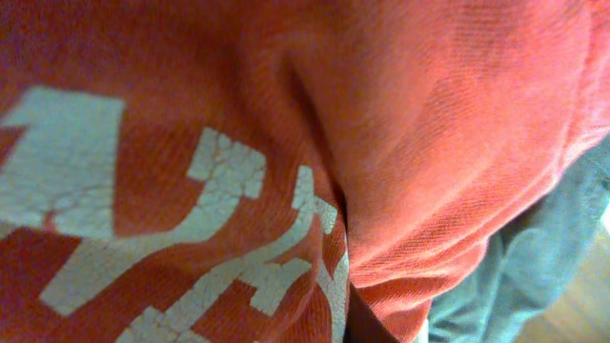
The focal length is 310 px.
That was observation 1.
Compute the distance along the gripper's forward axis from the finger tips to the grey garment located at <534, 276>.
67mm.
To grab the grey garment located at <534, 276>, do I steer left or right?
Right.
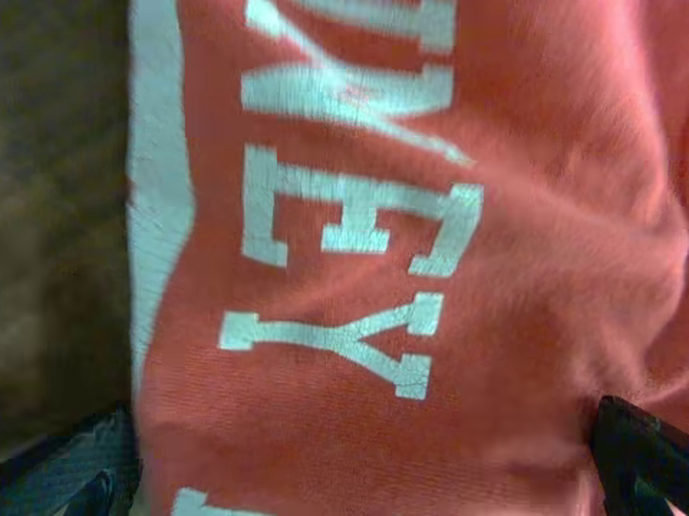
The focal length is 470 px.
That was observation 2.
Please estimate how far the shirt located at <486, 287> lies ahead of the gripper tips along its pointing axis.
9mm.
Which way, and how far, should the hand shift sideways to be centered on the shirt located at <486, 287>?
Right: 23mm.
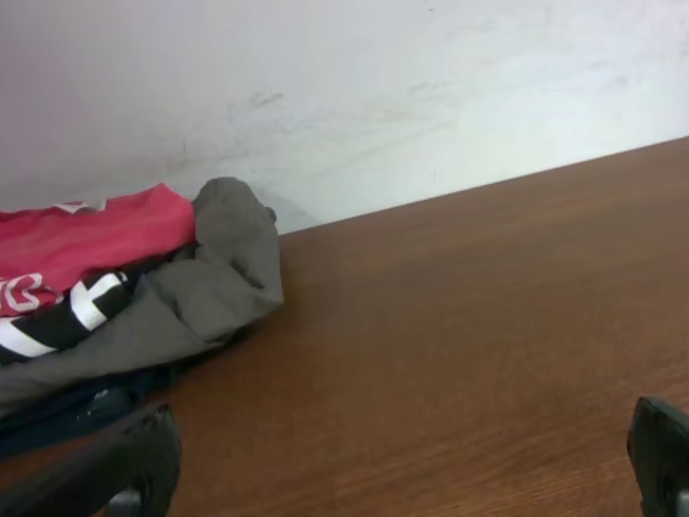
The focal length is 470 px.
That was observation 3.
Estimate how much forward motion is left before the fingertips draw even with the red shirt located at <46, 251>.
280mm.
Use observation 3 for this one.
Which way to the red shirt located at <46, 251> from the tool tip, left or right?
Left.
